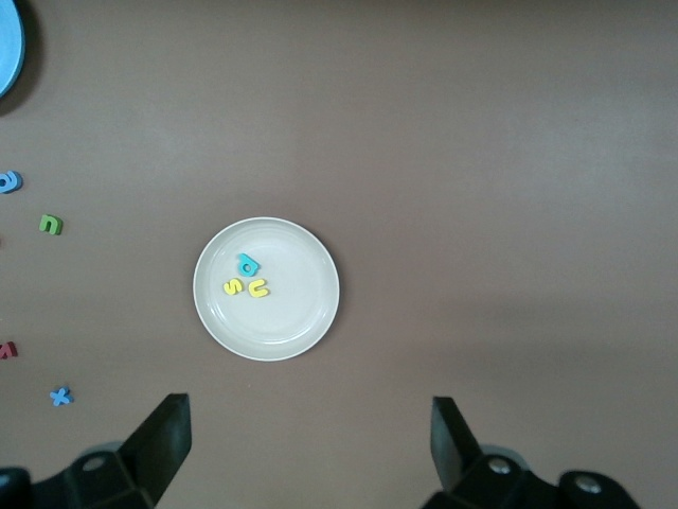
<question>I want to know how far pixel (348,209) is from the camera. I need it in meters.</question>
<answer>Around 0.562 meters</answer>
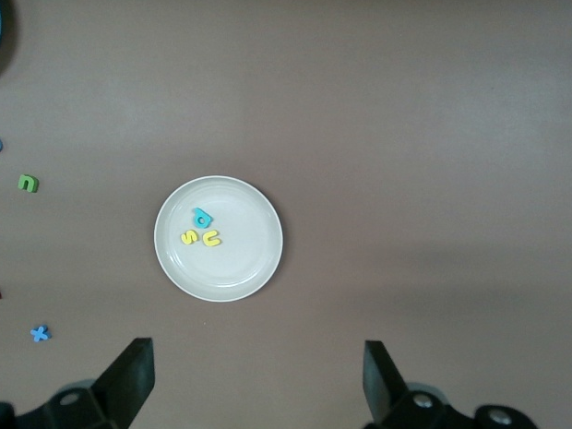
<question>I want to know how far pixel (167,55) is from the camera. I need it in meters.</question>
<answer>Around 0.535 meters</answer>
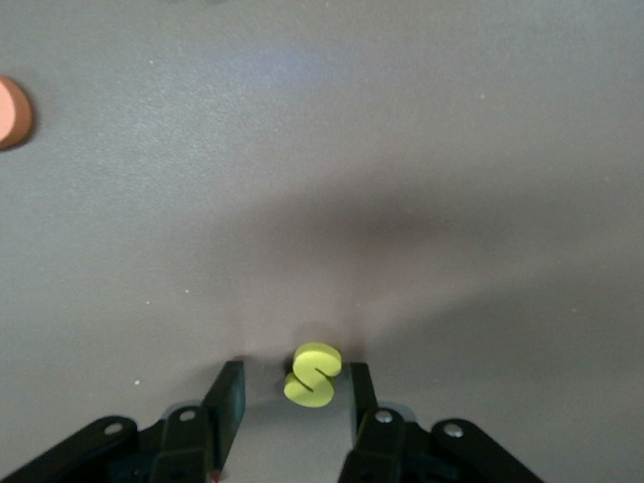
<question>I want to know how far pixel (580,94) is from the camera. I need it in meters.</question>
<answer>Around 0.145 meters</answer>
